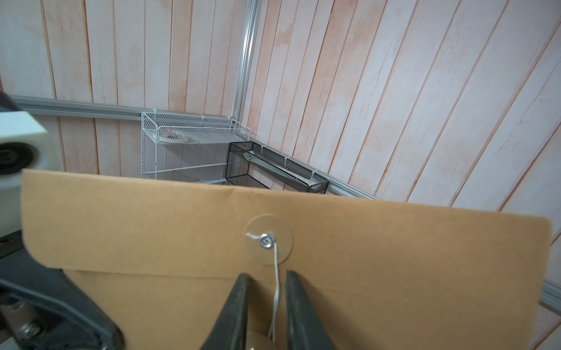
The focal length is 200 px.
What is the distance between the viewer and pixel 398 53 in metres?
0.481

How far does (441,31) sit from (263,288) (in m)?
0.613

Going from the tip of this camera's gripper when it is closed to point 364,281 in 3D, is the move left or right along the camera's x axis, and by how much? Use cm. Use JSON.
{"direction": "right", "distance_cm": 4.2}

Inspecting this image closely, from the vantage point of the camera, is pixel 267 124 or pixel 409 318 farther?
pixel 267 124

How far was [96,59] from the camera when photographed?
1.587 ft

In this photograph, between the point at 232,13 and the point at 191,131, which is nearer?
the point at 191,131

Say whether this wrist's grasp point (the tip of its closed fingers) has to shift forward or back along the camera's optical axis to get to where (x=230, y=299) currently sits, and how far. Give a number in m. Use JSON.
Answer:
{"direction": "back", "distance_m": 0.020}

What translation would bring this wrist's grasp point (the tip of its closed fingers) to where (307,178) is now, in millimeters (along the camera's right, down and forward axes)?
(115, -35, 497)

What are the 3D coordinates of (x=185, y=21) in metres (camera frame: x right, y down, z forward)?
(-0.255, -0.431, 0.596)

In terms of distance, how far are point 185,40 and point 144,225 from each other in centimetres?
69.5

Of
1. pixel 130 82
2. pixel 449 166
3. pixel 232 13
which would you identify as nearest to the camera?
pixel 449 166

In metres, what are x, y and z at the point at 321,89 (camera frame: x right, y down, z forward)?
(0.165, -0.242, 0.613)

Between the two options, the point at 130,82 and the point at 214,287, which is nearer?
the point at 214,287

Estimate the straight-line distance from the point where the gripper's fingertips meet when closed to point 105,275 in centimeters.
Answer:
8.0

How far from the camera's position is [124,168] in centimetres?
60.7

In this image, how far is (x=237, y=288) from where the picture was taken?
81 millimetres

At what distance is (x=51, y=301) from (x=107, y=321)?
0.032 metres

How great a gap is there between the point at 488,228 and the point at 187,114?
723 millimetres

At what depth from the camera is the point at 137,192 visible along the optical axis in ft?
0.288

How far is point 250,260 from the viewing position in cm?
9.0

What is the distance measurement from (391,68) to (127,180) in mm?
606

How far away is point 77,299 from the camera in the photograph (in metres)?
0.104

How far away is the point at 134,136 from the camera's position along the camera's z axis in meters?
0.598

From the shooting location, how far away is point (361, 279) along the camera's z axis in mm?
89

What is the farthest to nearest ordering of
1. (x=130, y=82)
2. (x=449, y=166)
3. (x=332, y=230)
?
(x=130, y=82), (x=449, y=166), (x=332, y=230)

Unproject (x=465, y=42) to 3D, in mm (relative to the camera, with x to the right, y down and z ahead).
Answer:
(411, -254, 409)

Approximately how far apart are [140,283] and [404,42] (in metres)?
0.641
